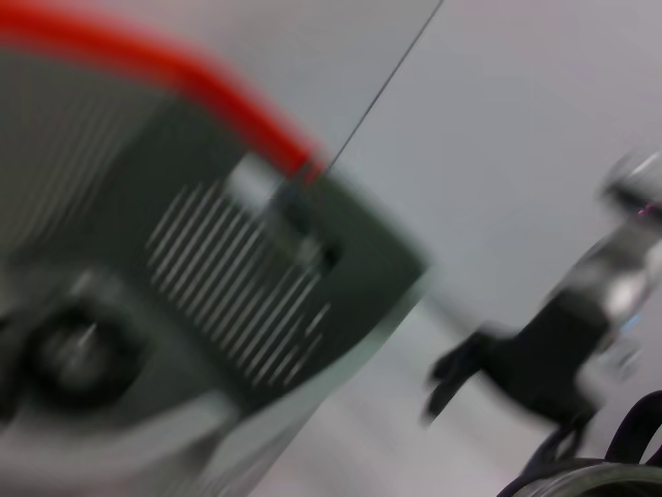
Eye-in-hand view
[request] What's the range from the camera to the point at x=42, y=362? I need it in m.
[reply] 0.405 m.
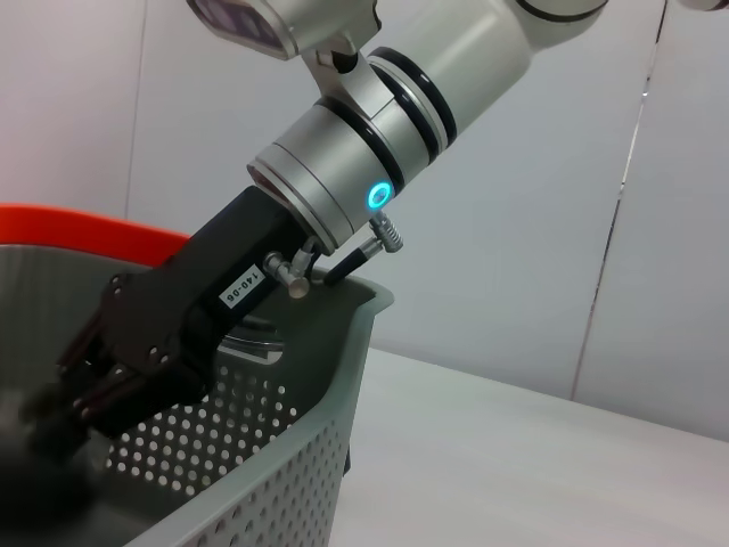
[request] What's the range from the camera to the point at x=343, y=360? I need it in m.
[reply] 0.303 m.
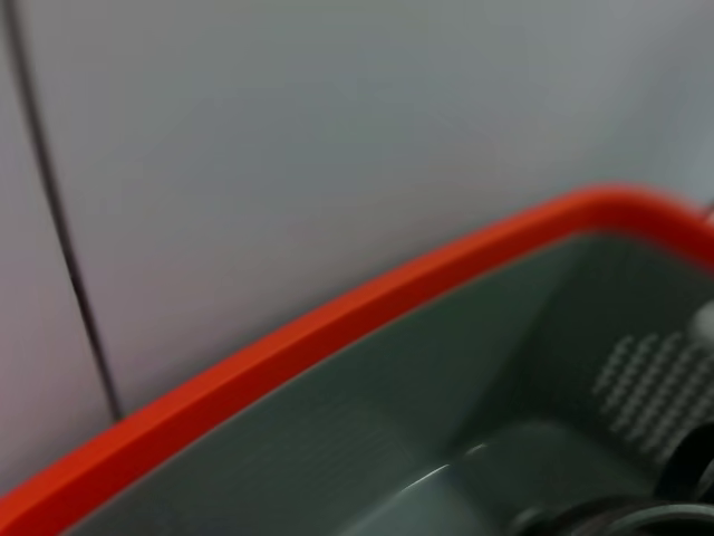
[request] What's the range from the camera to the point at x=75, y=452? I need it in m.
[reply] 0.218 m.
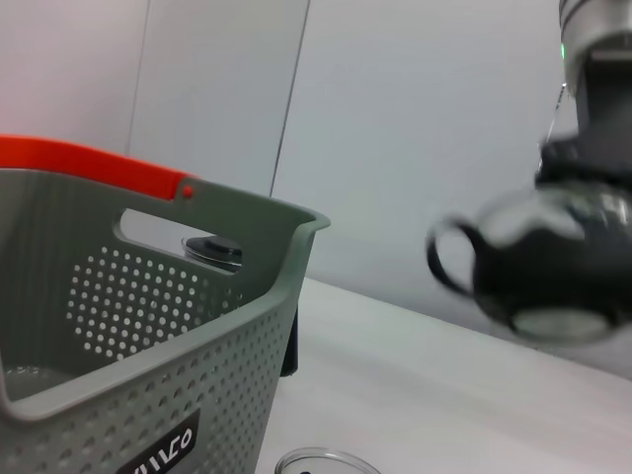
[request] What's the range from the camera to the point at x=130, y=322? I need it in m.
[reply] 0.470 m.
